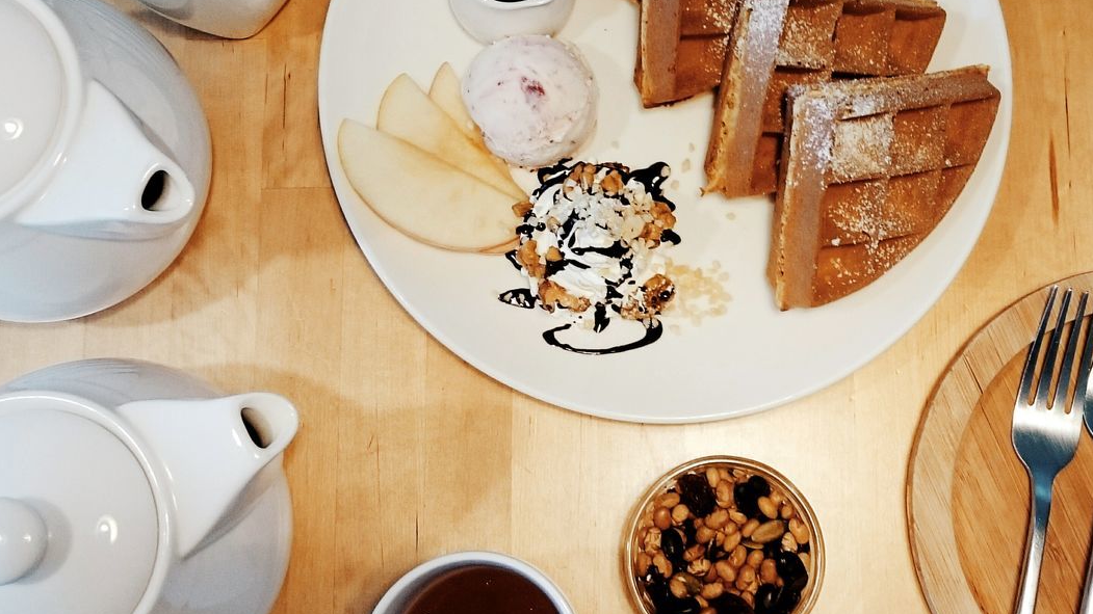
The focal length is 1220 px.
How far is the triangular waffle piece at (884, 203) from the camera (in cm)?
45.9
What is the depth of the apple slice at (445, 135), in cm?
48.3
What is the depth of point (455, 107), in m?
0.488
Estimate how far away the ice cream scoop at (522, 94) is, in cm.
46.9
